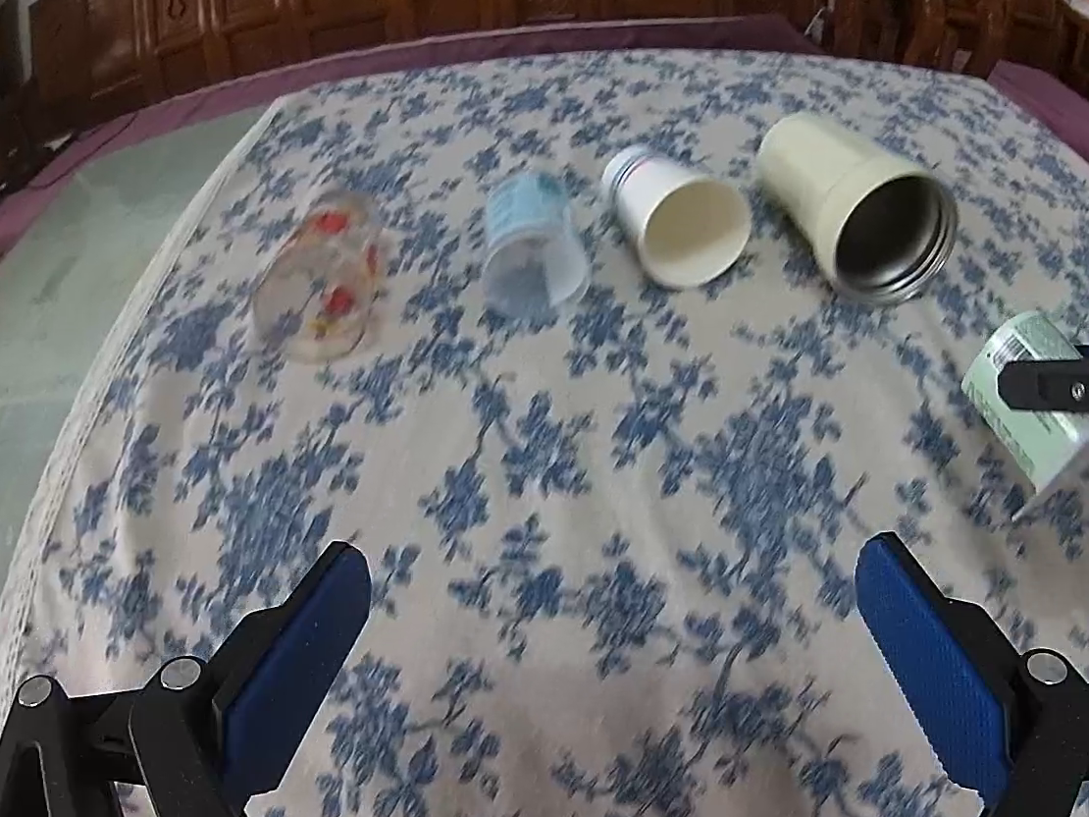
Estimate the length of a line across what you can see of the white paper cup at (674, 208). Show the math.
Actual span ≈ 6.5 cm
Opposite edges: (647, 275), (691, 168)
Span in the image = sqrt((691 - 647)^2 + (275 - 168)^2) = 116 px
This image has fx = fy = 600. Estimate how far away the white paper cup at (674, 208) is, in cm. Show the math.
Depth = focal length * actual span / span in the image = 600 * 6.5 / 116 = 33.6 cm
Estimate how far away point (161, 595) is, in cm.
21.1
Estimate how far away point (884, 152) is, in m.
0.313
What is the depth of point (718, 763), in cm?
18.0
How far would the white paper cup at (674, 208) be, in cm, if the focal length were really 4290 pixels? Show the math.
Depth = focal length * actual span / span in the image = 4290 * 6.5 / 116 = 240.4 cm
